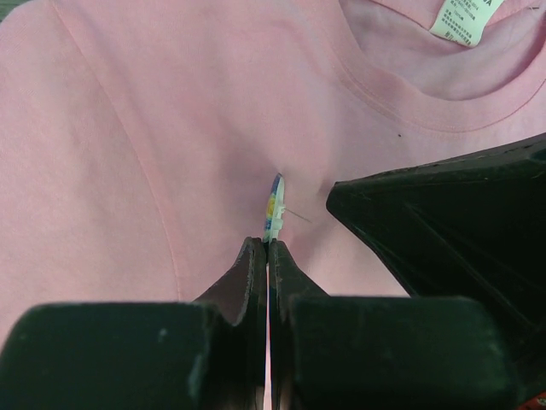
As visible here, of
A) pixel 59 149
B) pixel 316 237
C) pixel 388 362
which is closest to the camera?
pixel 388 362

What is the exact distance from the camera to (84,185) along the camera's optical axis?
0.154 m

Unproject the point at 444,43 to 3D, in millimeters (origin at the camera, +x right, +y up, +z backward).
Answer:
(95, 90, -183)

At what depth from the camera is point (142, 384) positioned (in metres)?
0.029

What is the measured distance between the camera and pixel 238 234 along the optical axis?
0.171 m

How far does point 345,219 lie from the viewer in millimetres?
133

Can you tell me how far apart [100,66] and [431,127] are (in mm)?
173

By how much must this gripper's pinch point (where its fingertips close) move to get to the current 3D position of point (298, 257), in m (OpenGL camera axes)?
(0.016, -0.009, -0.032)

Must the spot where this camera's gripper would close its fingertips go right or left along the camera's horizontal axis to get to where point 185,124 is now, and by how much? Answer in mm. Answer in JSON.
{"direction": "left", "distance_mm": 39}

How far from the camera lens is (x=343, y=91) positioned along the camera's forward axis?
174 millimetres

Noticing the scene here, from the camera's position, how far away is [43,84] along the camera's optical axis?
0.146 meters

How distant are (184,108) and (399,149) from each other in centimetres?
11.6

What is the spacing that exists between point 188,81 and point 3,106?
0.260 ft

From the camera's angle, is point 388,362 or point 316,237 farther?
point 316,237

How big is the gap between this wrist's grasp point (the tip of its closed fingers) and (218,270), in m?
0.035

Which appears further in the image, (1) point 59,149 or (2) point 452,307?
(1) point 59,149

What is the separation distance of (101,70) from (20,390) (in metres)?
0.154

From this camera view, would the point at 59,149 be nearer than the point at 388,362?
No

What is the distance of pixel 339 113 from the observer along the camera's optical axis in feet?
0.574

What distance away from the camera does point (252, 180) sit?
0.556 ft

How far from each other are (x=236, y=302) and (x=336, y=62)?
5.47 inches

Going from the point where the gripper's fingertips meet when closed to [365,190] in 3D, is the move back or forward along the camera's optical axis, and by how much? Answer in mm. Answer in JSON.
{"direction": "back", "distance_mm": 28}

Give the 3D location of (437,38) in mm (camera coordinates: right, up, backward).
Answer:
(90, 92, -182)

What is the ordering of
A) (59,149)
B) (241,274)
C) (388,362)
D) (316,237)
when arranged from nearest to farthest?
(388,362)
(241,274)
(59,149)
(316,237)

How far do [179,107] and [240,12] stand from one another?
0.054 m

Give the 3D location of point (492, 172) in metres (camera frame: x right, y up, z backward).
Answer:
(0.055, 0.009, -0.084)

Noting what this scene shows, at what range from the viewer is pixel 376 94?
178 mm
